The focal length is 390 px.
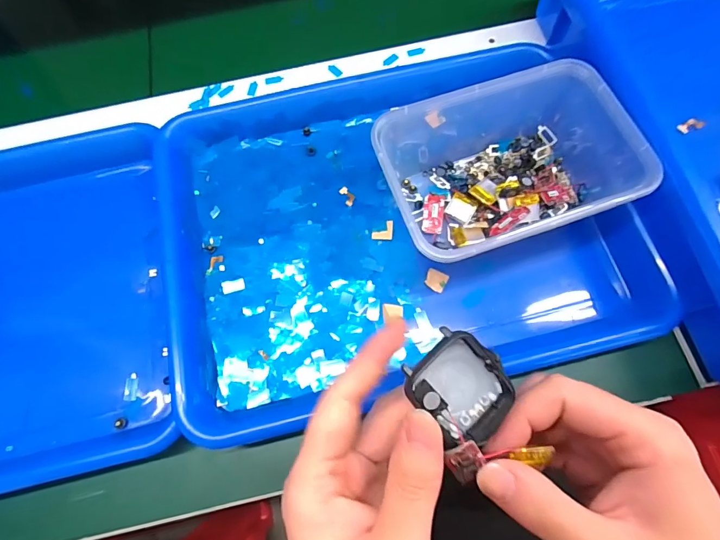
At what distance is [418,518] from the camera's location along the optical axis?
0.473 ft

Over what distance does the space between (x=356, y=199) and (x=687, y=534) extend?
255 mm

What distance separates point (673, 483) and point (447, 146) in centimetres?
25.6

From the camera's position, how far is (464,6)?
473 mm

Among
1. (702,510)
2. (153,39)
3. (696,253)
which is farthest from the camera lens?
(153,39)

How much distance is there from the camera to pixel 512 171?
0.981ft

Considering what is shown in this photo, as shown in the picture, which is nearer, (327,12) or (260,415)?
(260,415)

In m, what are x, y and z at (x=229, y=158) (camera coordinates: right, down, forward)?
(-0.108, -0.092, 0.324)

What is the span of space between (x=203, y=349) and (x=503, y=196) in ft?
0.778

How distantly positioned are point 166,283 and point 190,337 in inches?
1.58

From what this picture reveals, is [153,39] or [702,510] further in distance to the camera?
[153,39]

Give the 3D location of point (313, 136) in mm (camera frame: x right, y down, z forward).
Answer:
(-39, -111, 325)

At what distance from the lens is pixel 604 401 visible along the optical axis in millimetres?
168

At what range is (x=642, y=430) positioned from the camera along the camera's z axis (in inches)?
6.26

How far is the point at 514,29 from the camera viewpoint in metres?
0.367

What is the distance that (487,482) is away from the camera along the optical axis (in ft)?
0.534

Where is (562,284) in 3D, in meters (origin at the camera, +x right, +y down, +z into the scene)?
(0.149, 0.011, 0.288)

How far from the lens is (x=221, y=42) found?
438 millimetres

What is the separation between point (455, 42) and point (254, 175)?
0.228 meters

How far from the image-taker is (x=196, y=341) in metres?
0.260

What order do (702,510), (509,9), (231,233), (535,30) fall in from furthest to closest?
(509,9) → (535,30) → (231,233) → (702,510)

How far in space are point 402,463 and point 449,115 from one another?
27.8 cm

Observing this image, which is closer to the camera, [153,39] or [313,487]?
[313,487]
